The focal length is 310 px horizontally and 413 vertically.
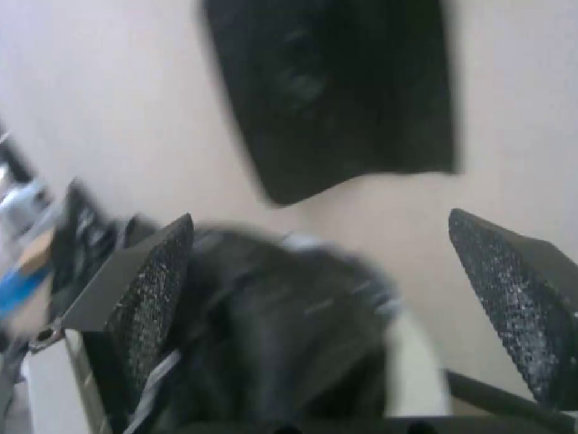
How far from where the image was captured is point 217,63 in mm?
405

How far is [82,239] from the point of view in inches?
35.75

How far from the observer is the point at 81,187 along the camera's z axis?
3.062 feet

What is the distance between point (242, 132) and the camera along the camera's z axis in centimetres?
44.1

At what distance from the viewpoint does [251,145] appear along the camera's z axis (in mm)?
448

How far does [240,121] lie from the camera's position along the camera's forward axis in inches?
17.00

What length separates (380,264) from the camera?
0.568 m

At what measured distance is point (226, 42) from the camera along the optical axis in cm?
39.0
